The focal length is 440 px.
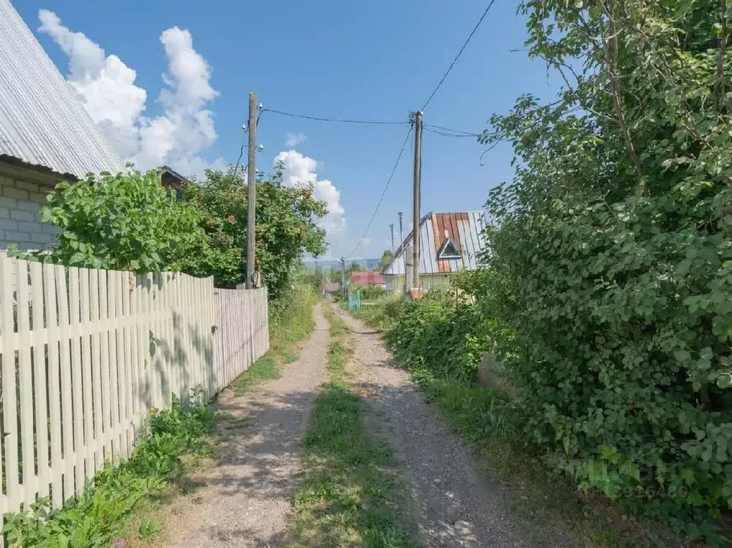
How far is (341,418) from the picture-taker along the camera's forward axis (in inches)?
206

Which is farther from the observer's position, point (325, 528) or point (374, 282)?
point (374, 282)

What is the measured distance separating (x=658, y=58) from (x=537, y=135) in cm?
109

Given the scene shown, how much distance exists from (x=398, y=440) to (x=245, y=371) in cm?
420

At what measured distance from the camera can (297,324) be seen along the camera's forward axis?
1524 centimetres

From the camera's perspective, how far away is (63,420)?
287cm

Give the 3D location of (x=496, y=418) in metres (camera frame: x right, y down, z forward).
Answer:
(1.41, 1.57, 4.76)

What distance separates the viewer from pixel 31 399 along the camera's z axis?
2574 millimetres

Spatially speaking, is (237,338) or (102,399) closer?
(102,399)

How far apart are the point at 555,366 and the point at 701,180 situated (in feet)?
5.18

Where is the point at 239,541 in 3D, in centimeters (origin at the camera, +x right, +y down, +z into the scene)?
(-85, 178, 289)

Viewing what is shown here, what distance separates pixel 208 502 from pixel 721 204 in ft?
12.7

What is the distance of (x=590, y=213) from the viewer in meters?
3.07

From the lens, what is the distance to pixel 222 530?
2995 millimetres

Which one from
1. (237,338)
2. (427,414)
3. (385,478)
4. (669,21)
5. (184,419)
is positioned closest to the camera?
(669,21)

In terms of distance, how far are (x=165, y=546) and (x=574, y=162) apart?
3952mm

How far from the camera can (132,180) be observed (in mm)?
4058

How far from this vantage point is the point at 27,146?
4613 millimetres

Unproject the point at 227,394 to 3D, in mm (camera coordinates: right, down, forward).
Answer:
(-2090, 1821, 6531)

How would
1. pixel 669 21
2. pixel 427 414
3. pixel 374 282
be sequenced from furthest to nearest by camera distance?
pixel 374 282
pixel 427 414
pixel 669 21

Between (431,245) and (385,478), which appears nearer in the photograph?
(385,478)

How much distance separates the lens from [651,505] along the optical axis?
294cm

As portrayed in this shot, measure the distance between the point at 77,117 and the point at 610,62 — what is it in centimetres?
764
